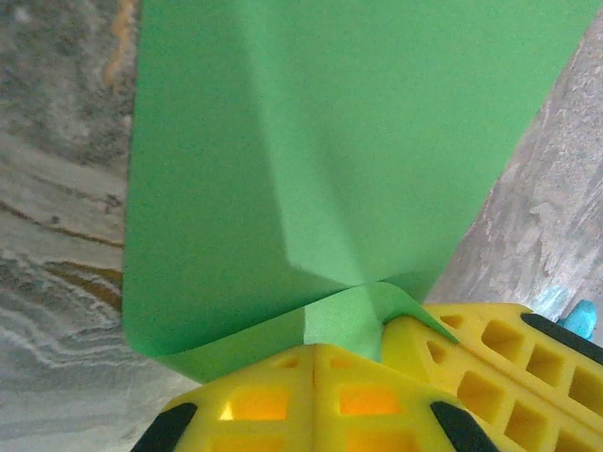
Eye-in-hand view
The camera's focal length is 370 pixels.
Question: The spot at (490,200) is it farther from camera than the spot at (85,362)?
A: Yes
B: No
Answer: A

Question: In this picture, how far from the camera is the spot at (101,57)?
A: 40 millimeters
B: 20 millimeters
C: 10 millimeters
Answer: A

Question: What depth would a depth sensor at the camera report for the spot at (396,72)?
A: 65 millimeters
B: 35 millimeters
Answer: A

Question: How much distance separates the camera from the spot at (98,370)?
A: 36 millimeters
B: 61 millimeters
C: 104 millimeters
Answer: B

Question: Please tell me the depth of the spot at (76,410) as seen from the camera.
A: 114 millimeters
B: 63 millimeters
C: 206 millimeters
D: 374 millimeters
Answer: B

Question: Please tell me the depth of the spot at (255,386) as seen from the camera.
A: 36 millimeters
B: 70 millimeters
Answer: B

